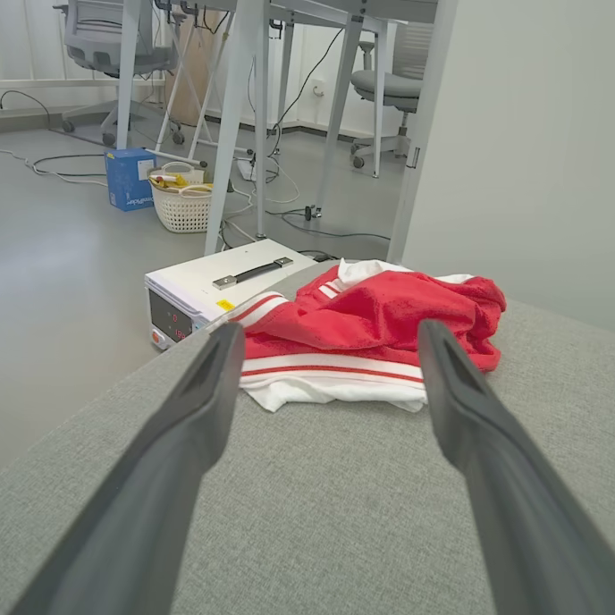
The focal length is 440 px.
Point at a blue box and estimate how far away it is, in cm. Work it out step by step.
Position in the image: (129, 164)
Opposite edges: (129, 148), (129, 211)
Apparent span = 211 - 148 = 63 px
Real span ~ 21.8 cm
Depth = focal length * real span / apparent span = 440 * 21.8 / 63 = 152.3 cm
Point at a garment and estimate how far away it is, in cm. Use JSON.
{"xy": [332, 341], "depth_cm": 30.2}
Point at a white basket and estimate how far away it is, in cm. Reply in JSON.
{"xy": [181, 204], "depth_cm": 139.3}
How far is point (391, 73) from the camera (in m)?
2.550
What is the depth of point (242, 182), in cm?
202.0
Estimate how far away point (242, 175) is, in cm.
211.3
